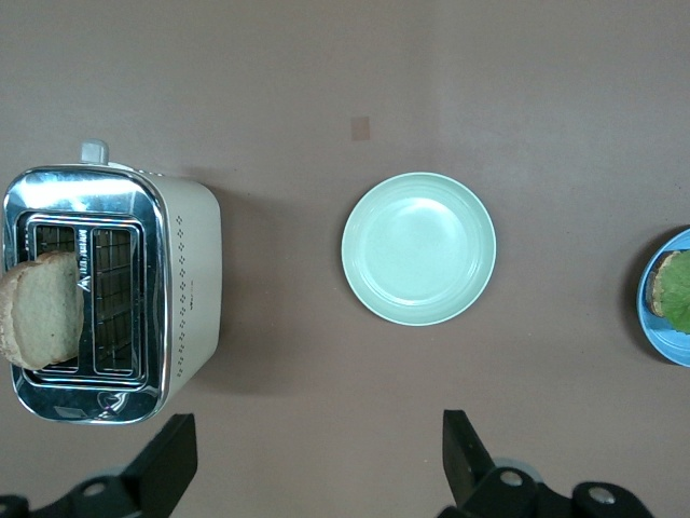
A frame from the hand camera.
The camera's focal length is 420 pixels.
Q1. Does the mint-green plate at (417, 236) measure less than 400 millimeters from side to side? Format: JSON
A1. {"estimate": true}

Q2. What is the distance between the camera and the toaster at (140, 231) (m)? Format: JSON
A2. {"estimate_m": 0.377}

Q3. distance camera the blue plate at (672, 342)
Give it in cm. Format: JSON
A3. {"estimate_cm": 56.2}

